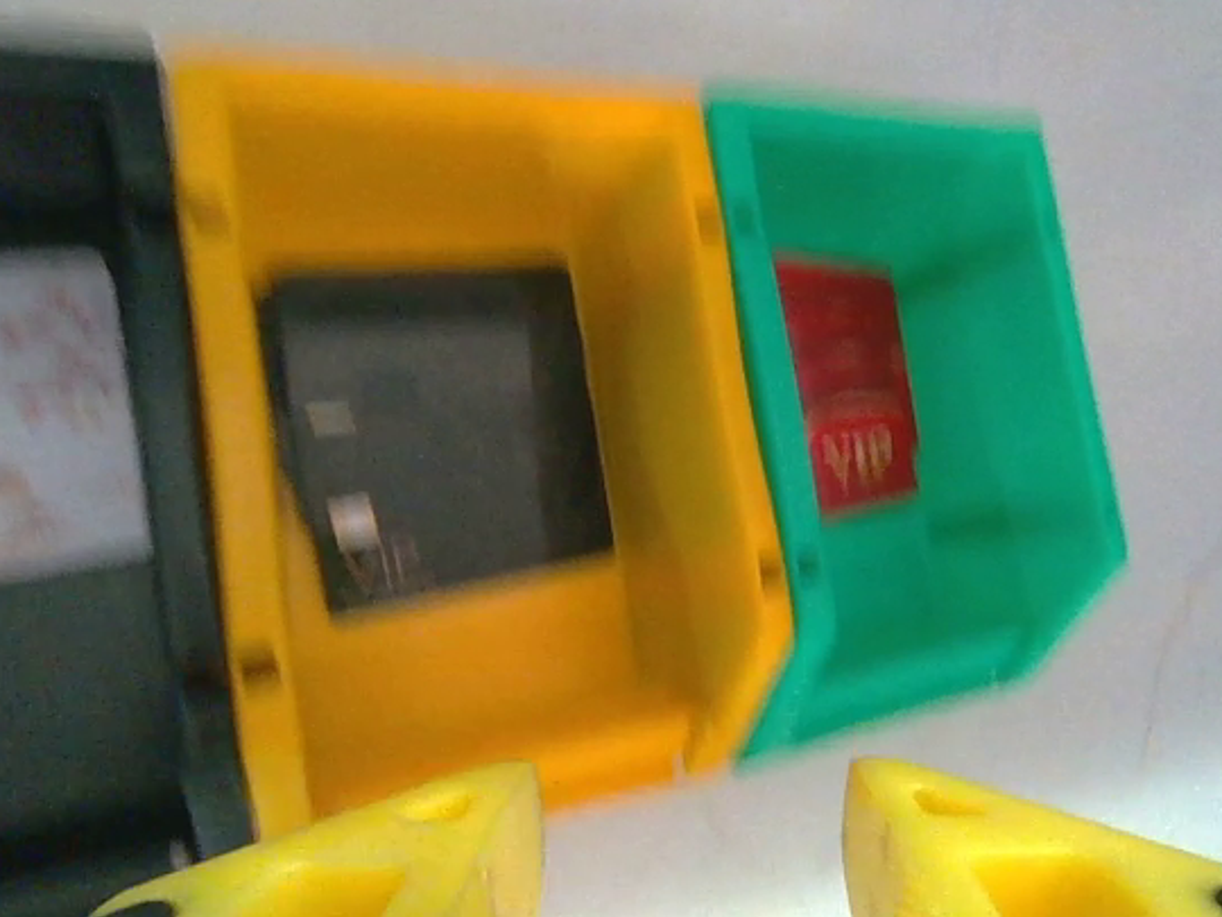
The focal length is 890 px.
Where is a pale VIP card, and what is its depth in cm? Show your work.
Pixel: (46, 444)
Endpoints: (43, 252), (52, 571)
Size in the image = sqrt((52 - 43)^2 + (571 - 252)^2) = 319 px
Actual size: about 7.8 cm
Depth = focal length * actual size / size in the image = 890 * 7.8 / 319 = 21.8 cm
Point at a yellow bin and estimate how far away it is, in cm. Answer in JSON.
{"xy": [618, 666], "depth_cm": 27.1}
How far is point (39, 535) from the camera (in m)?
0.209
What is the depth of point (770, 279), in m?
0.225
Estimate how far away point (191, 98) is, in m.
0.173
